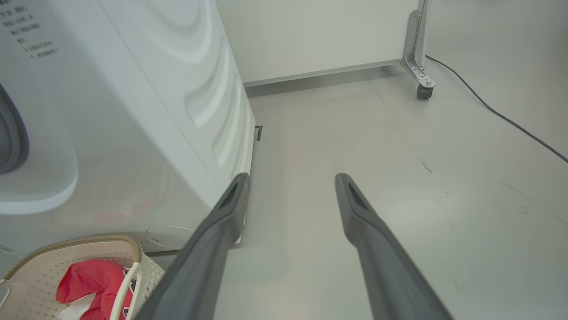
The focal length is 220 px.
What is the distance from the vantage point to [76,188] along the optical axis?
0.294 m

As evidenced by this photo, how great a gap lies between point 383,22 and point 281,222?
715 mm

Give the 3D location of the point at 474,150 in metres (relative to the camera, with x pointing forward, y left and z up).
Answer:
(0.533, -0.488, 0.068)

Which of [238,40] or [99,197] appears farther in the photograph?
[238,40]

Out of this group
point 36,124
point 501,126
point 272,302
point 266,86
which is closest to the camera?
point 36,124

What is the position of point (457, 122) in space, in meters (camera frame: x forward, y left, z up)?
(0.610, -0.506, 0.156)

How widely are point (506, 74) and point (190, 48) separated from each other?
1.016 meters

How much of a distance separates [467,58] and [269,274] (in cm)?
109.4

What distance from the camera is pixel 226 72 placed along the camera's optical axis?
1.752 feet

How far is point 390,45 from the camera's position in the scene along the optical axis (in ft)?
2.422

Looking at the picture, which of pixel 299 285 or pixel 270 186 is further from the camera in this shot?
pixel 270 186

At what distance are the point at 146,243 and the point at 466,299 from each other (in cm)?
58.8

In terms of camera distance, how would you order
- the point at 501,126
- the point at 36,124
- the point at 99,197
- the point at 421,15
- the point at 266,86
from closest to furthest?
the point at 36,124
the point at 99,197
the point at 501,126
the point at 421,15
the point at 266,86

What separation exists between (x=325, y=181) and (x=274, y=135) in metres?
0.263

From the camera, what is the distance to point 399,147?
591 mm

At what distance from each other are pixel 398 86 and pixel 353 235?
2.902 feet

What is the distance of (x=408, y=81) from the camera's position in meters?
0.800

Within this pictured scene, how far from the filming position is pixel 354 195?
9.7 centimetres

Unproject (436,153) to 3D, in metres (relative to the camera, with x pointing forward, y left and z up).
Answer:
(0.553, -0.401, 0.062)

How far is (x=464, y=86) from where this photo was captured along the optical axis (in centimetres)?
71.8

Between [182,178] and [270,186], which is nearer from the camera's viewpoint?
[182,178]

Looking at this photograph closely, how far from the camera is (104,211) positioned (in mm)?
343

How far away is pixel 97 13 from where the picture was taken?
0.612ft
